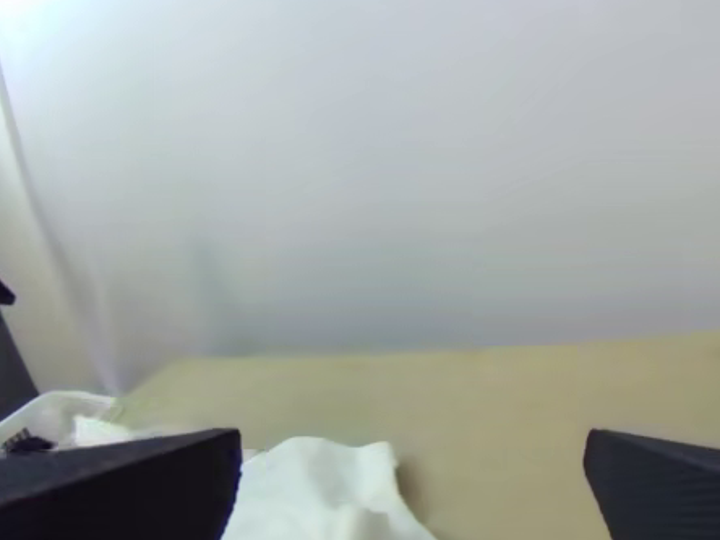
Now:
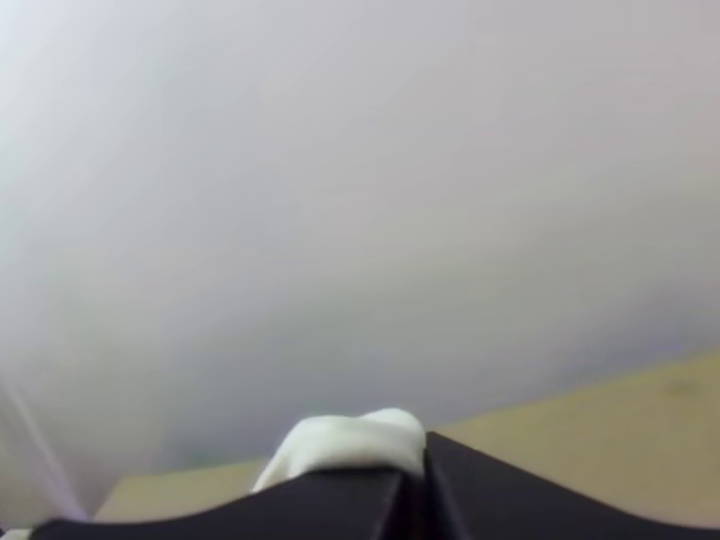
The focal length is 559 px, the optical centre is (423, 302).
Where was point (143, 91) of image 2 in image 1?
out of view
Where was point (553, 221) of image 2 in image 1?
[646, 177]
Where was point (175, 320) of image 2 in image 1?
[269, 208]
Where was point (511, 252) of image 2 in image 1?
[601, 199]
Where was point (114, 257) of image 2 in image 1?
[225, 137]
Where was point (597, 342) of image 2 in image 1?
[664, 309]
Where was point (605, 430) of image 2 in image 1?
[655, 377]
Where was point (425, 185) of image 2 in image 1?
[534, 119]
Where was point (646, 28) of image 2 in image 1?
out of view
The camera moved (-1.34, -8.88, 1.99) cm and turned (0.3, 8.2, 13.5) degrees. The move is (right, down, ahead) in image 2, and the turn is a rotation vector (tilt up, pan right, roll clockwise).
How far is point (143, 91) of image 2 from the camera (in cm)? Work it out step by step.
Match in image 1: out of view, so can't triangulate
Estimated depth ≈ 56.0 cm
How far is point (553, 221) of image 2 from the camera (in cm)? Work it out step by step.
Match in image 1: (646, 177)
Lens distortion: too large to triangulate
Estimated depth ≈ 55.4 cm
